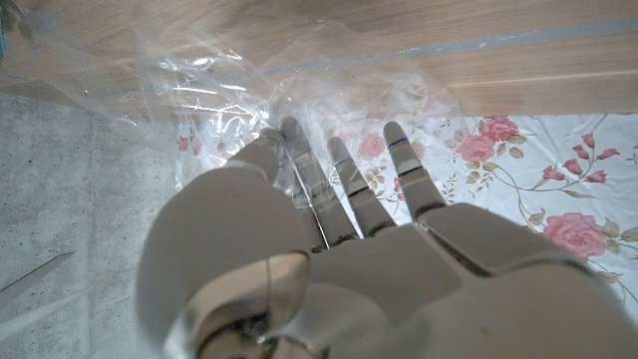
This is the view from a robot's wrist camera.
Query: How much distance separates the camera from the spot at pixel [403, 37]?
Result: 21.0 centimetres
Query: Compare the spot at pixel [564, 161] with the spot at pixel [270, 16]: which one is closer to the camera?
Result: The spot at pixel [270, 16]
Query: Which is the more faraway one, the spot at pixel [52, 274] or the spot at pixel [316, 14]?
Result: The spot at pixel [52, 274]
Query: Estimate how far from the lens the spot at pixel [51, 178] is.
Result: 62.8 centimetres
